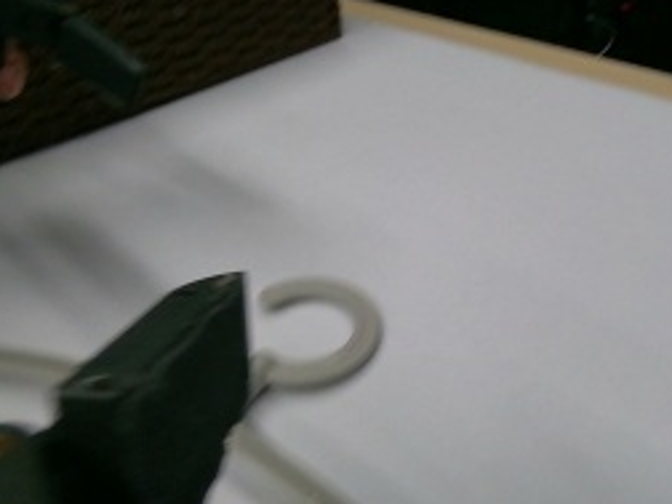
### What distance is the hook at (366, 332) from the camera at, in meters?
0.253

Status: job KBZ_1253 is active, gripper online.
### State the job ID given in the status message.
KBZ_1253

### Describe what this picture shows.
A dark gripper finger is over a pale hanger with a curved hook on a white surface, with a dark brown woven-looking object at the upper left.

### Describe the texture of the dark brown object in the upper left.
It has a woven, wicker-like texture.

### What's the depth to the point at (6, 470), in meters?
0.062

